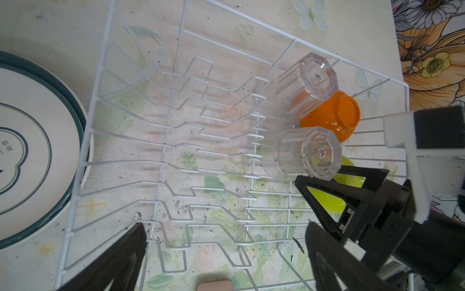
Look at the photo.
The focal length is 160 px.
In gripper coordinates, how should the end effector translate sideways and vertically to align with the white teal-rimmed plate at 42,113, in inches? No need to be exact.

Left by 8 inches and up by 1 inch.

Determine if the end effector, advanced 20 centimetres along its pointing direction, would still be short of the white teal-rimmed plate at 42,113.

Nope.

